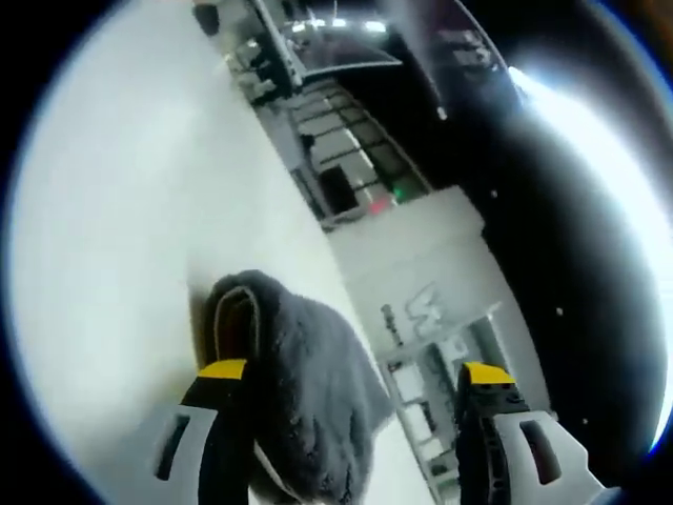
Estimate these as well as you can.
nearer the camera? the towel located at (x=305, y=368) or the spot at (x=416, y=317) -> The towel located at (x=305, y=368)
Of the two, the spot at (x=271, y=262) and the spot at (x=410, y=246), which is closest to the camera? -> The spot at (x=271, y=262)
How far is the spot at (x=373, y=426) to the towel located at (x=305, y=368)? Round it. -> 0.12 metres
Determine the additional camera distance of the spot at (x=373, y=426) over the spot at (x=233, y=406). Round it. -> 0.11 metres
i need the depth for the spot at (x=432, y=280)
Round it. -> 2.62 metres
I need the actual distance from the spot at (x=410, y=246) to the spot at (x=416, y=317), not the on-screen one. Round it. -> 0.84 metres
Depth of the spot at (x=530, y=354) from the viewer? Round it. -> 2.02 metres
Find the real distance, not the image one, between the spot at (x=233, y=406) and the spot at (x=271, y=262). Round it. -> 0.22 metres
